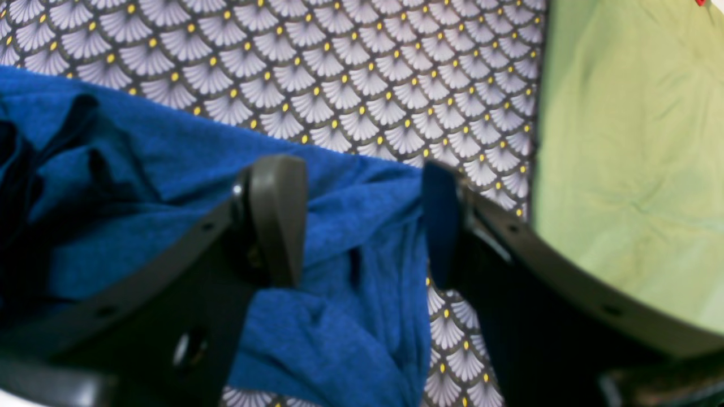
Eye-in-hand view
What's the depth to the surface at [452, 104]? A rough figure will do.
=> 273 millimeters
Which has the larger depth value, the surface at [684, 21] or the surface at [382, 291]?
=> the surface at [684, 21]
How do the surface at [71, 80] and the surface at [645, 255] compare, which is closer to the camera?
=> the surface at [71, 80]
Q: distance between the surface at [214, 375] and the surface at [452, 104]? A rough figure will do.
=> 263 millimeters
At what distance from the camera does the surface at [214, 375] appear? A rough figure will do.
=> 76 millimeters
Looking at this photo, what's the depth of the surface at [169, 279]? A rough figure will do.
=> 63 millimeters
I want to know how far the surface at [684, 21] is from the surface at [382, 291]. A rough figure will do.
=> 520 millimeters
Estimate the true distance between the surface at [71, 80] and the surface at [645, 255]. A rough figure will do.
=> 491 millimeters
